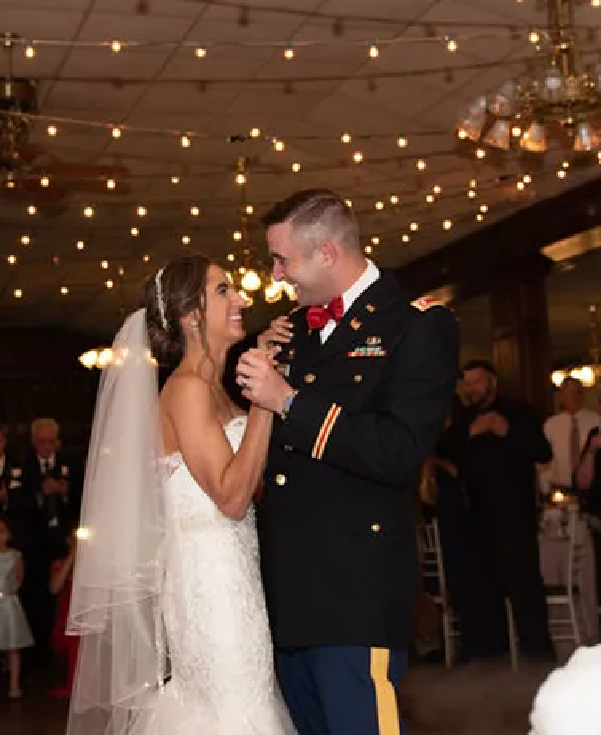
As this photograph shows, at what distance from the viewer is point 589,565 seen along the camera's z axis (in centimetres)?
832

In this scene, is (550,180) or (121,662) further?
(550,180)

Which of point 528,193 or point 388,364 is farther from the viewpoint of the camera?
point 528,193

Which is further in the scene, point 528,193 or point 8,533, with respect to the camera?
point 528,193

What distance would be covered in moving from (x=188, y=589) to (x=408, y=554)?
55 centimetres

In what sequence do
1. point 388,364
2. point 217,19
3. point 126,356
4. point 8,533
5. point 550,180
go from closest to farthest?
point 388,364, point 126,356, point 217,19, point 8,533, point 550,180

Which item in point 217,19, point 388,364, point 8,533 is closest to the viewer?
point 388,364

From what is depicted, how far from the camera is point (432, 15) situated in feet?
23.1

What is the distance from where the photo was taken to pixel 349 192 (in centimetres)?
1028

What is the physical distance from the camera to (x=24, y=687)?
26.3 ft

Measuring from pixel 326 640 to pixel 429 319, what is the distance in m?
0.62

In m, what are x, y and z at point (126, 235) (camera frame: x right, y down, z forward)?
(-1.43, -1.09, 11.96)

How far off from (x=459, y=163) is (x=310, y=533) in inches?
281

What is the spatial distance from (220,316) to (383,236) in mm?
9030

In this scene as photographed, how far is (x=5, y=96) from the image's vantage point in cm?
768

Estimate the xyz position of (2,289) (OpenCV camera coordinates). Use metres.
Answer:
(-3.06, -0.80, 14.90)

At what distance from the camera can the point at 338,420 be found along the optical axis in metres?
2.61

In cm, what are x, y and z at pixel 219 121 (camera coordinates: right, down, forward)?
(-49, -147, 870)

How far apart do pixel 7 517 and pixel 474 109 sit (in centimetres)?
403

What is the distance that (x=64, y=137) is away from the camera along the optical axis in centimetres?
893

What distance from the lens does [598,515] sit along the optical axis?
7.48m

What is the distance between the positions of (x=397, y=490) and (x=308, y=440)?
240mm

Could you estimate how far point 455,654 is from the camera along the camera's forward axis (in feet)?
28.6
